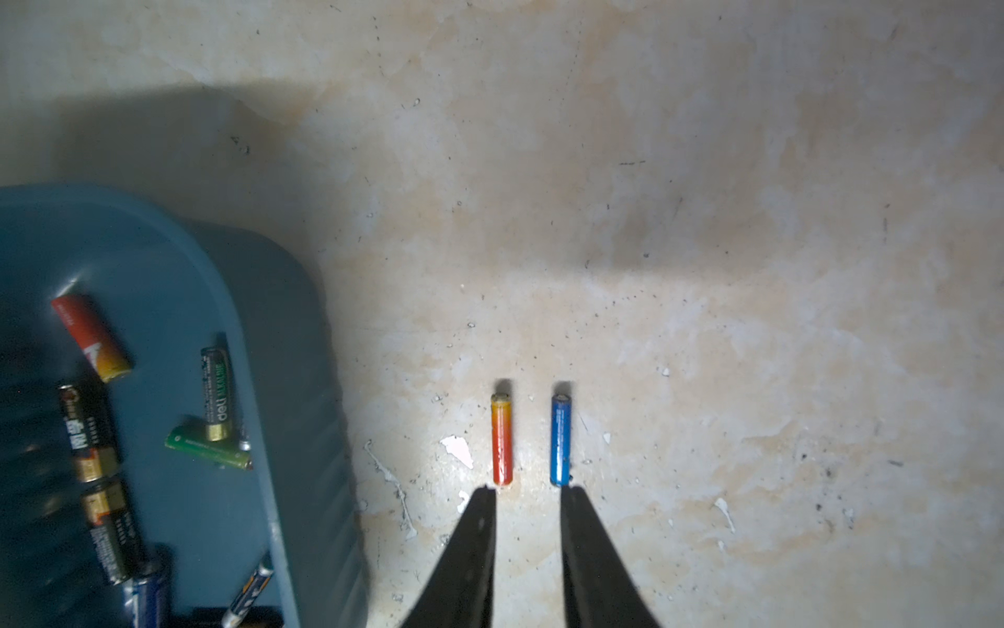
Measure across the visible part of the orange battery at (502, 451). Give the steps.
Physical span ≈ 4.3 cm
Edge pixels: (501, 397), (503, 485)
Span in the image = sqrt((503 - 501)^2 + (485 - 397)^2) = 88 px
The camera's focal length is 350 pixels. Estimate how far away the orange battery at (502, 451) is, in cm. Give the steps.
Distance = focal length * physical span / span in the image = 350 * 4.3 / 88 = 17.1 cm
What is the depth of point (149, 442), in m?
0.185
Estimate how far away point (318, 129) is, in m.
0.168
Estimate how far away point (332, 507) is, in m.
0.158
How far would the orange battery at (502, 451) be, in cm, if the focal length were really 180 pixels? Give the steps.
Distance = focal length * physical span / span in the image = 180 * 4.3 / 88 = 8.8 cm
